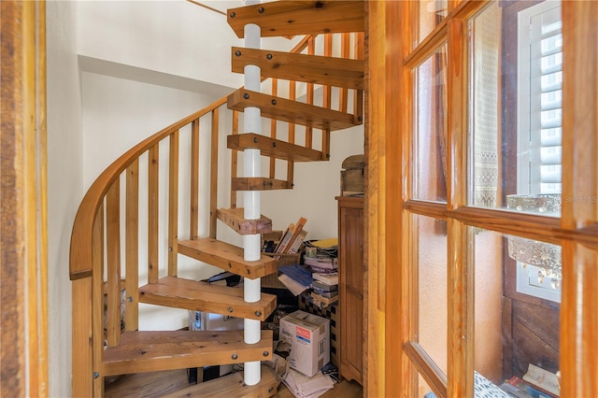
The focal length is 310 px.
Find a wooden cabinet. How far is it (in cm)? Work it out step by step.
Location: (351, 286)
Opposite edges: (349, 196), (351, 377)
Size in the image = sqrt((351 - 349)^2 + (377 - 196)^2) = 181 px
Real size: about 93.2 cm
Depth = focal length * real size / size in the image = 310 * 93.2 / 181 = 159.6 cm
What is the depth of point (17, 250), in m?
0.585
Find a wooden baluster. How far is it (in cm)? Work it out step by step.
Location: (132, 247)
Opposite edges: (132, 163), (132, 329)
Size in the image = 329 - 163 = 166 px
Real size: about 80.9 cm
Depth = focal length * real size / size in the image = 310 * 80.9 / 166 = 151.1 cm
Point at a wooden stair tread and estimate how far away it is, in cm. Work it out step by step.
Location: (180, 350)
Opposite edges: (104, 356), (272, 343)
Size in the image = sqrt((272 - 104)^2 + (356 - 343)^2) = 169 px
Real size: about 79.3 cm
Depth = focal length * real size / size in the image = 310 * 79.3 / 169 = 145.5 cm
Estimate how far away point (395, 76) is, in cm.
79.5
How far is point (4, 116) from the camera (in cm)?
57.7
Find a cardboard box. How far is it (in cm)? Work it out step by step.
Location: (306, 341)
Opposite edges: (298, 311), (315, 373)
Size in the image = sqrt((315 - 298)^2 + (373 - 311)^2) = 64 px
Real size: about 35.6 cm
Depth = focal length * real size / size in the image = 310 * 35.6 / 64 = 172.4 cm
